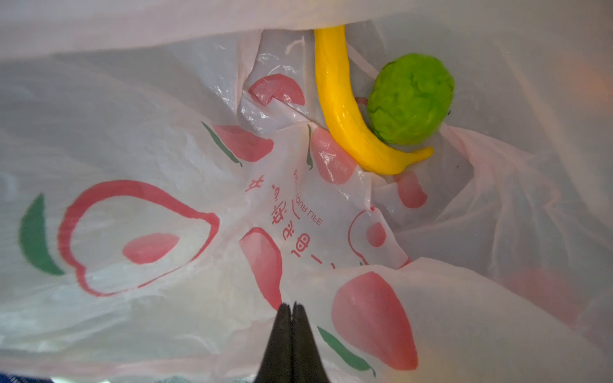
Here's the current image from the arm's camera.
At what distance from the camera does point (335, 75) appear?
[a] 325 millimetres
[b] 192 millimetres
b

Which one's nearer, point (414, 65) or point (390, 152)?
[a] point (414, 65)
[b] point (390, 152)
a

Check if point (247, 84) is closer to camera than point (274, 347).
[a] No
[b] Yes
a

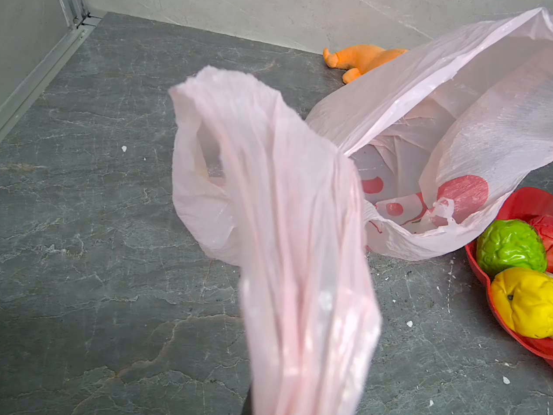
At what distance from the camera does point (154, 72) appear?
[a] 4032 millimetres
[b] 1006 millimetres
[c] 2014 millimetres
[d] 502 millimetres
d

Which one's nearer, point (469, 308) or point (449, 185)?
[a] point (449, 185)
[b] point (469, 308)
a

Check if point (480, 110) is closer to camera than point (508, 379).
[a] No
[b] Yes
b

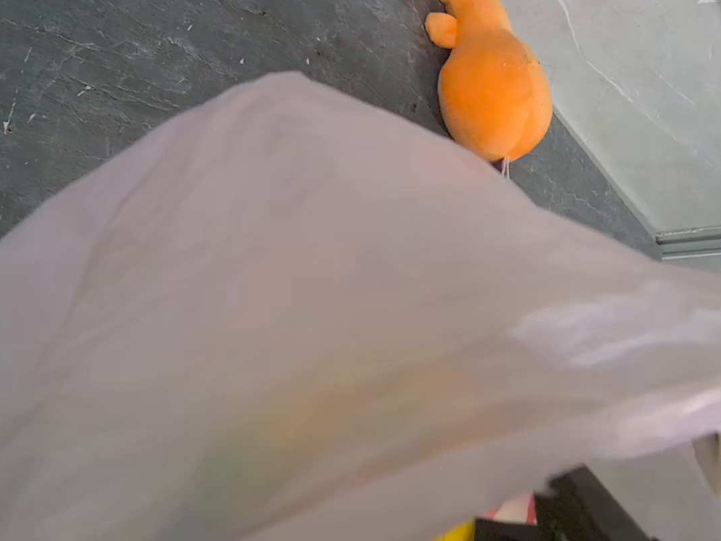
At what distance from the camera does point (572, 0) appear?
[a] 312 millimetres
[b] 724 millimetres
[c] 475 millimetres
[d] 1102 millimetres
c

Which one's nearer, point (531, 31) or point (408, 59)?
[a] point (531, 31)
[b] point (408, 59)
b

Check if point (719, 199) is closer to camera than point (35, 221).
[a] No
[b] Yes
a

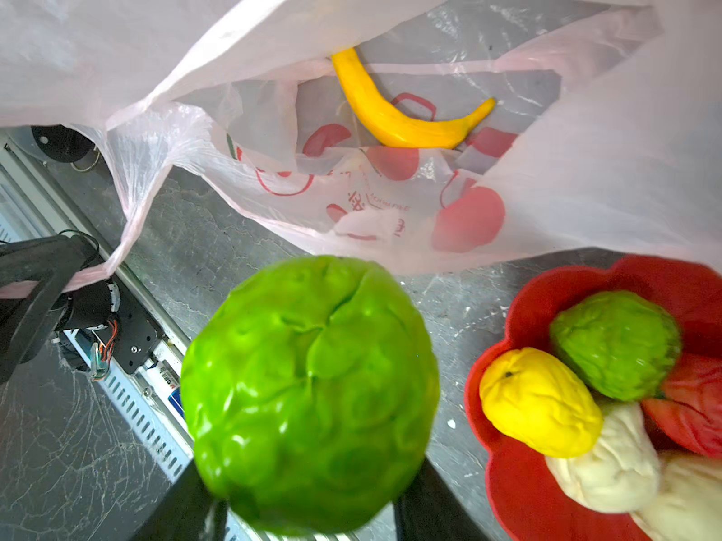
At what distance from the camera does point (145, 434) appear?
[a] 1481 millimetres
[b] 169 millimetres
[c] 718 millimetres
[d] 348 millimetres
d

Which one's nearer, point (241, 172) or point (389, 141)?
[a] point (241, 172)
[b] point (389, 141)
a

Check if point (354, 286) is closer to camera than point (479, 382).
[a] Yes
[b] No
a

